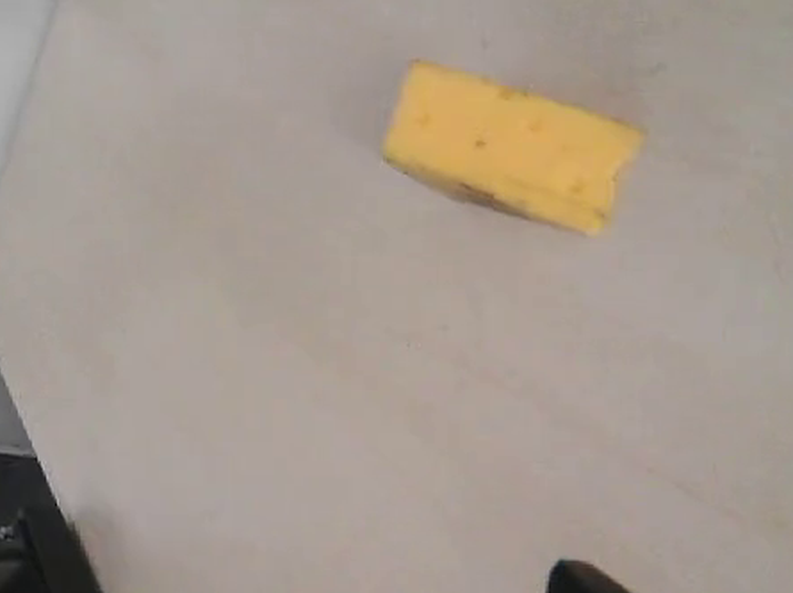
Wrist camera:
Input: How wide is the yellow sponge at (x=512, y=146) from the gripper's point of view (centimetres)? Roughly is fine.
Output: 3
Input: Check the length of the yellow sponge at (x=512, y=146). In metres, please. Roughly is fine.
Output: 0.07
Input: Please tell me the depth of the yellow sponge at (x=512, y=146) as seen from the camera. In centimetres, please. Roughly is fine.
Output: 27
